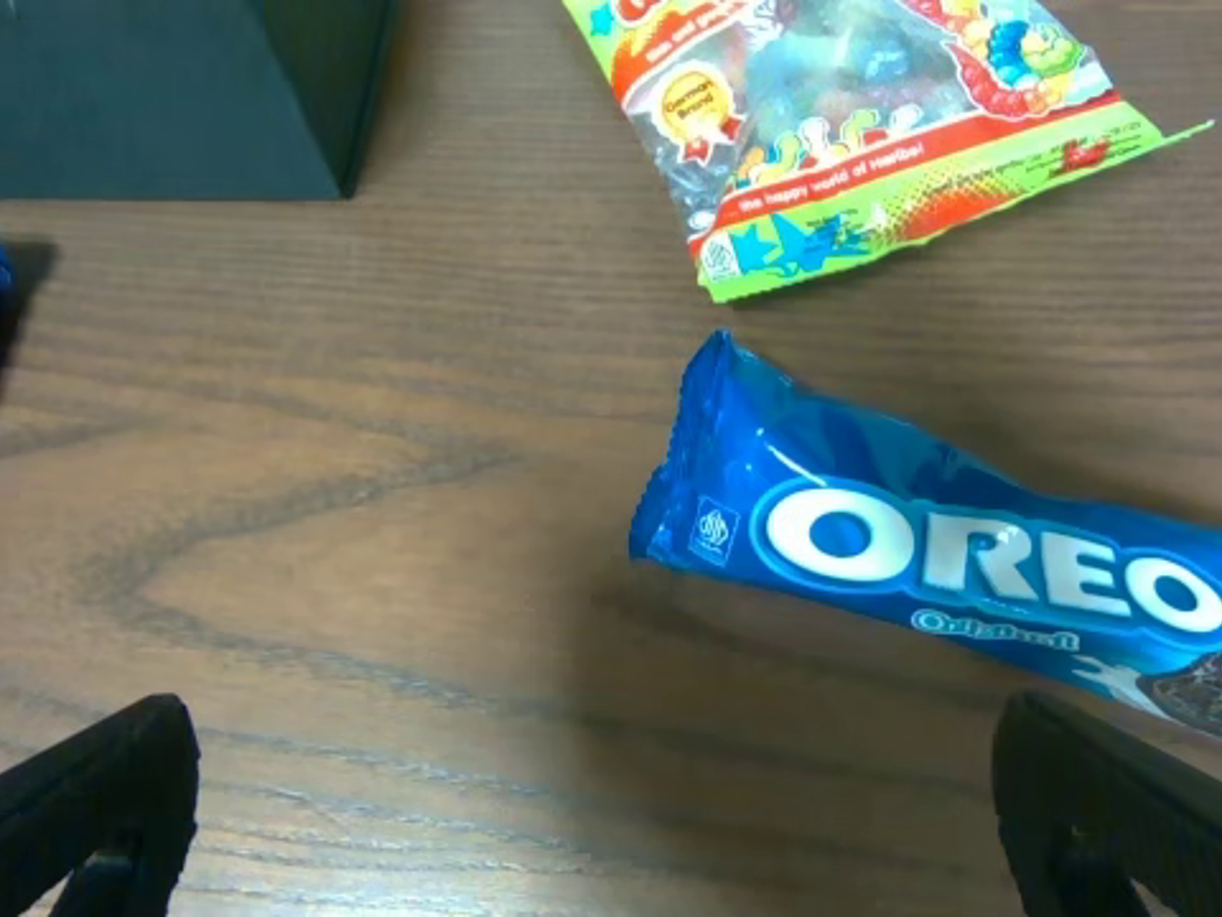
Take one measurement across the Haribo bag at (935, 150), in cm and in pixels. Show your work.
Physical span ≈ 14.1 cm
Endpoints: (647, 150), (1151, 150)
Span in the image = 1151 - 647 = 504 px
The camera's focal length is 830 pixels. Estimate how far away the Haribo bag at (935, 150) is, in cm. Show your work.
Depth = focal length · physical span / span in the image = 830 · 14.1 / 504 = 23.2 cm
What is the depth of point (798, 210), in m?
0.226
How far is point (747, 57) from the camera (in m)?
0.249
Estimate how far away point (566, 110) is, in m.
0.271
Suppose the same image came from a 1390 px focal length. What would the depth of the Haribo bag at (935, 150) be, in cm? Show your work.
Depth = focal length · physical span / span in the image = 1390 · 14.1 / 504 = 38.9 cm
